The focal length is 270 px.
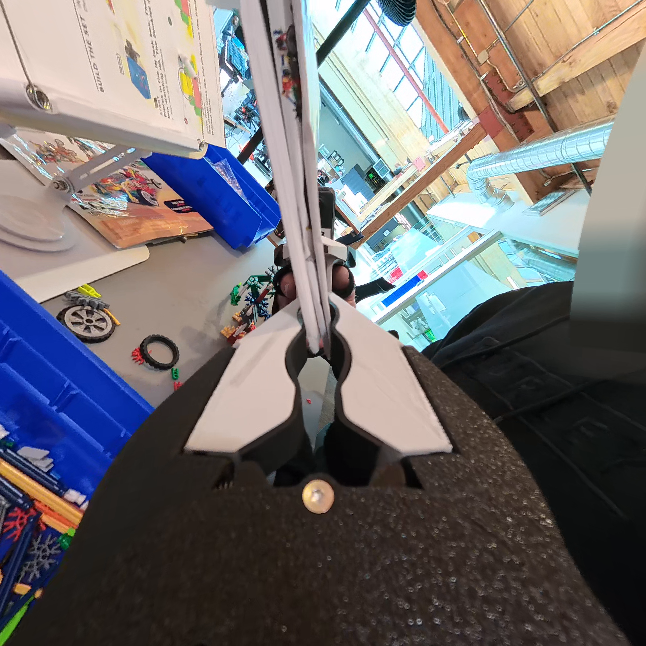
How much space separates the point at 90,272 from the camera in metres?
0.31

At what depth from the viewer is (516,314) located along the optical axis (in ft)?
1.15

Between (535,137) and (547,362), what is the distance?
4.62 meters

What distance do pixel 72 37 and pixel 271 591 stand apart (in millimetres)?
333

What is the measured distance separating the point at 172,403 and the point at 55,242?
356 millimetres

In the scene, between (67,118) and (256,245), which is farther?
(256,245)

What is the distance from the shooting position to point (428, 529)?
47mm

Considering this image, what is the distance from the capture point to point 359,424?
0.226 feet

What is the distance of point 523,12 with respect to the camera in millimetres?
2640

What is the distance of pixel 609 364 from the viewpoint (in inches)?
8.73

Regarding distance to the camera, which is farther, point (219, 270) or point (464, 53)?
point (464, 53)

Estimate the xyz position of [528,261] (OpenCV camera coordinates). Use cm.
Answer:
(299.5, -88.9, 394.6)

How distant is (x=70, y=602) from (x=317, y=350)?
0.281ft

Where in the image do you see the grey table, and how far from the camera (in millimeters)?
(195, 279), 454 millimeters

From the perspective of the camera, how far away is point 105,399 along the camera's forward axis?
0.17m

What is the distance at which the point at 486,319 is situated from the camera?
40.1 centimetres

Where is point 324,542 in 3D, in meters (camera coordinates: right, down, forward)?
(0.000, 0.037, 0.045)

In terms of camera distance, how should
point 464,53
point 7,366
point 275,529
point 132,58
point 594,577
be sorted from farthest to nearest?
point 464,53 > point 132,58 > point 7,366 > point 594,577 > point 275,529
